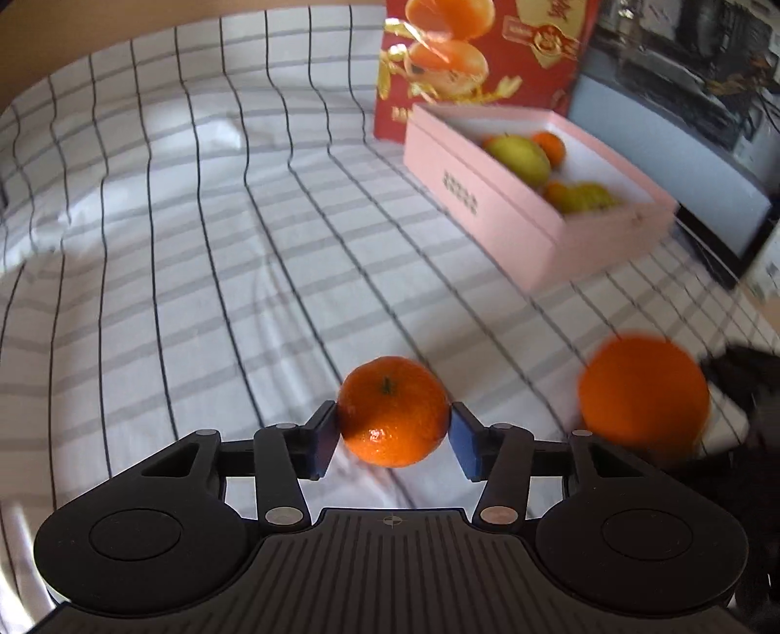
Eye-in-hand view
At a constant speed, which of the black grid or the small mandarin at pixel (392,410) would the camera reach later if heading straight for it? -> the black grid
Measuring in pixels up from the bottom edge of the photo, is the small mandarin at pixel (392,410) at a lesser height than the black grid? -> yes
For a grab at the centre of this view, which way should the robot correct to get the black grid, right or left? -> left
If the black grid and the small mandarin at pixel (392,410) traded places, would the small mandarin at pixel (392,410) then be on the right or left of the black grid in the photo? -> left
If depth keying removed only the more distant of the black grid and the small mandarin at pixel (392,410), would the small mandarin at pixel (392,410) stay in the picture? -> yes
